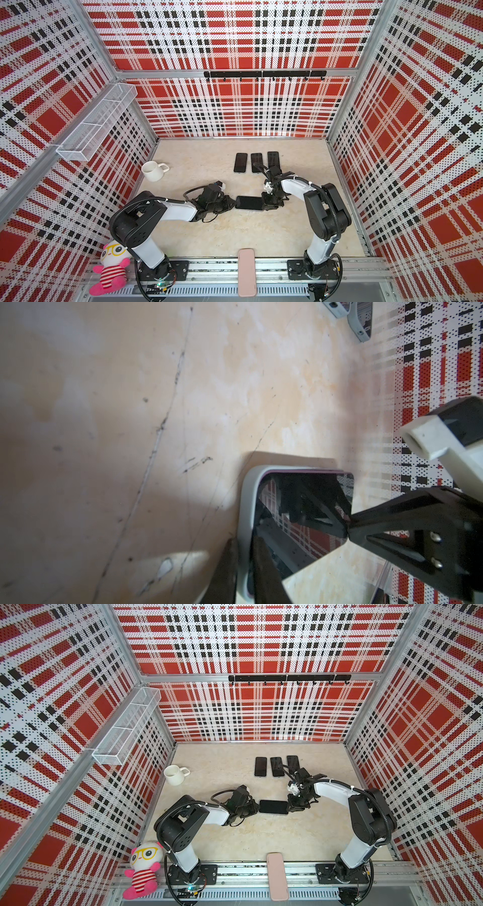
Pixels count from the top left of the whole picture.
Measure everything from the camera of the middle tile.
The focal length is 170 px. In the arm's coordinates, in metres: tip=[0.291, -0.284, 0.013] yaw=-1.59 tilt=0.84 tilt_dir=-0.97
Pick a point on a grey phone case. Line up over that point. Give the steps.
Grey phone case: pixel (248, 490)
Spot straight below the gripper: (244, 549)
Error right in the picture ~ 0.003 m
Error up in the picture ~ 0.030 m
Picture right, in the arm's axes = (cos(yaw), sin(yaw)) = (cos(-1.59), sin(-1.59)) = (-0.019, -1.000)
Picture up, in the arm's axes = (-sin(yaw), cos(yaw)) = (1.000, -0.019)
Move = error right * picture right + error up * picture up = 0.003 * (-0.019, -1.000) + 0.030 * (1.000, -0.019) = (0.030, -0.004) m
Target = tip + move = (0.291, -0.284) + (0.030, -0.004) = (0.321, -0.288) m
Length of the move = sqrt(0.030**2 + (-0.004)**2) = 0.030 m
Lined up to begin with (within 0.02 m)? 0.030 >= 0.02, so no
